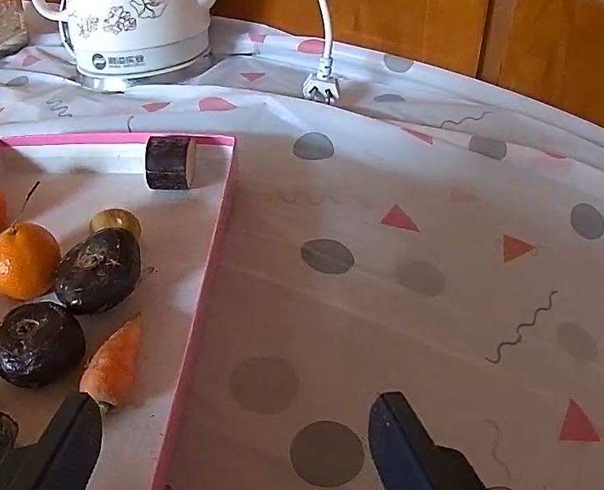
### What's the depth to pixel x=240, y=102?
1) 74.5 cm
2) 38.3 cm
2

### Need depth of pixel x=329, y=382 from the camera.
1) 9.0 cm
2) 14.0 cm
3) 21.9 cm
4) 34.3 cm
3

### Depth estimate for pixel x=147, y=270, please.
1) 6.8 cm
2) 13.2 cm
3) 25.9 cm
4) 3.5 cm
3

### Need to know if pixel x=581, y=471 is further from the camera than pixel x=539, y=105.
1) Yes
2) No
2

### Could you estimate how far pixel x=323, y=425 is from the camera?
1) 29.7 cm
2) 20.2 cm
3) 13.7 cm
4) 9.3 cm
2

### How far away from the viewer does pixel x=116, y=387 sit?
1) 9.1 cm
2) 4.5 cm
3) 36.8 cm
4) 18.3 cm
4

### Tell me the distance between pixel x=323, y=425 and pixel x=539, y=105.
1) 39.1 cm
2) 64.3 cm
1

